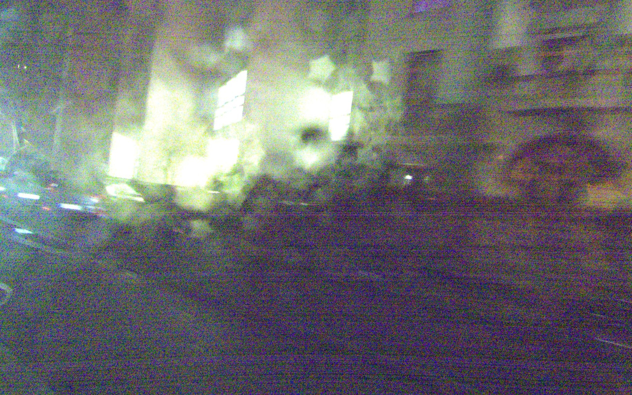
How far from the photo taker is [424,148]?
11.8m

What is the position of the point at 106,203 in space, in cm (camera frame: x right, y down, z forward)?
(-526, -8, 809)

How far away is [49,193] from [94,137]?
81.7 feet

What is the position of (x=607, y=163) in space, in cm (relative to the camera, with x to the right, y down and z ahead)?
(789, -111, 883)

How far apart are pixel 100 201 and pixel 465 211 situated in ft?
27.2

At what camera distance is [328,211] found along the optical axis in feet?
23.8

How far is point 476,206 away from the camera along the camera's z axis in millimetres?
5651

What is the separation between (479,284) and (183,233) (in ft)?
26.3

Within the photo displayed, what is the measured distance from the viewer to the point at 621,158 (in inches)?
302

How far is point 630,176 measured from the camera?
7.47 metres

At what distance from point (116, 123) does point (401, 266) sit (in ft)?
85.4

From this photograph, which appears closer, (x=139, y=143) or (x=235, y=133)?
(x=235, y=133)

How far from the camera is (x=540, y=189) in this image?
14.5 meters

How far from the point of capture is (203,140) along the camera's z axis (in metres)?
22.8

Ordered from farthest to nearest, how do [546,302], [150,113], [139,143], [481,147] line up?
[139,143] → [150,113] → [481,147] → [546,302]

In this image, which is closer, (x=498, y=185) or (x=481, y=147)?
(x=498, y=185)

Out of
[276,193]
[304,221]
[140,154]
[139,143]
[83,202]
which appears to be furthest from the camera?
[139,143]

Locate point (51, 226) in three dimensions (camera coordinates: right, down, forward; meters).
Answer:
(-7.42, 0.55, 9.08)

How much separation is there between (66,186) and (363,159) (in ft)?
28.2

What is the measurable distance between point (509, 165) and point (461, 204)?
5.60 meters

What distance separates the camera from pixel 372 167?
800 centimetres

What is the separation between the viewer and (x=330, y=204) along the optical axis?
7.01 meters
